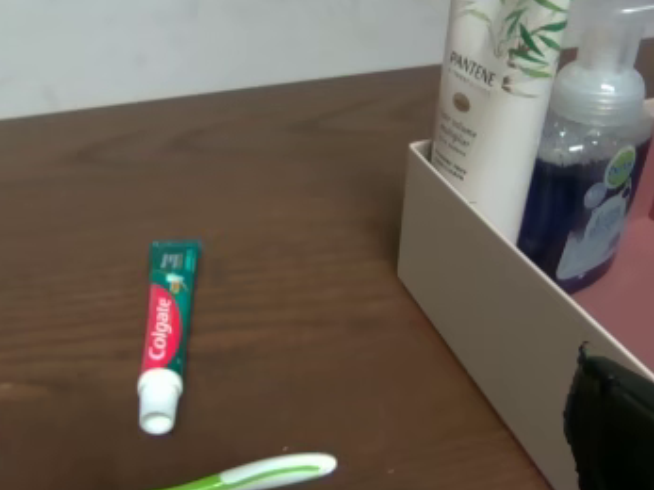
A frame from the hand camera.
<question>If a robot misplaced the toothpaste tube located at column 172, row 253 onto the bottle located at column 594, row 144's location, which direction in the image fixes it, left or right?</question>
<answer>left</answer>
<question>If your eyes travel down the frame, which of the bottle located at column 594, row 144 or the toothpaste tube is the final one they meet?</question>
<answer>the toothpaste tube</answer>
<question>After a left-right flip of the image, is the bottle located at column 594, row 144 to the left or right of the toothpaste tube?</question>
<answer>left</answer>
